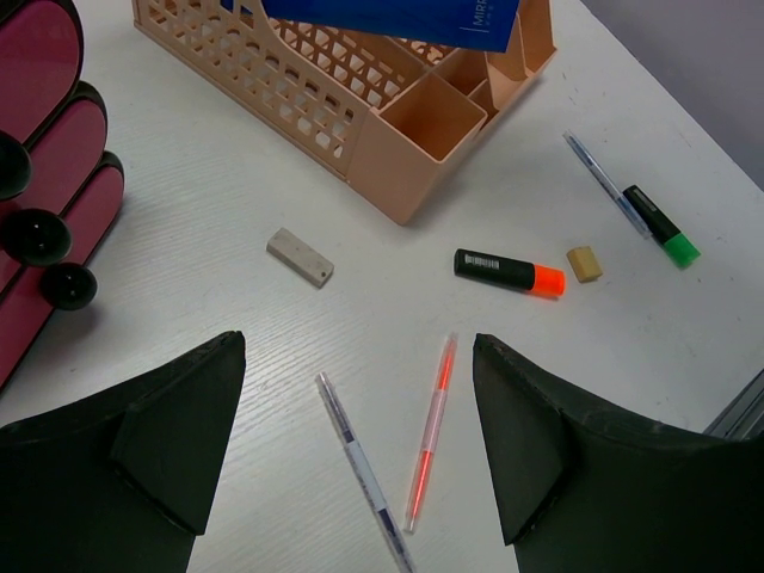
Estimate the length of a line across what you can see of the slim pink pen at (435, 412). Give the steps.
Real span ≈ 15.3 cm
Opposite edges: (409, 531), (453, 334)
Apparent span = √((453 - 409)² + (531 - 334)²) = 202 px
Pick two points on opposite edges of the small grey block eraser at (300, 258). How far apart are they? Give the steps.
Real span ≈ 5.4 cm
Opposite edges: (272, 237), (327, 277)
Apparent span = √((327 - 272)² + (277 - 237)²) = 68 px
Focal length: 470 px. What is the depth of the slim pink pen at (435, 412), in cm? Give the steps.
Depth = focal length · real span / apparent span = 470 · 15.3 / 202 = 35.6 cm
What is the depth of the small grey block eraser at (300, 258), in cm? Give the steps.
Depth = focal length · real span / apparent span = 470 · 5.4 / 68 = 37.3 cm
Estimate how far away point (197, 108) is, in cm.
42.0
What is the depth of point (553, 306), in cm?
43.6
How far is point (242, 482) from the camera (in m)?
0.303
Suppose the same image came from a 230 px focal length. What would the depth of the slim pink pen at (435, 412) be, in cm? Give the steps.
Depth = focal length · real span / apparent span = 230 · 15.3 / 202 = 17.4 cm
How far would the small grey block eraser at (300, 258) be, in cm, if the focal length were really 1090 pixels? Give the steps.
Depth = focal length · real span / apparent span = 1090 · 5.4 / 68 = 86.6 cm
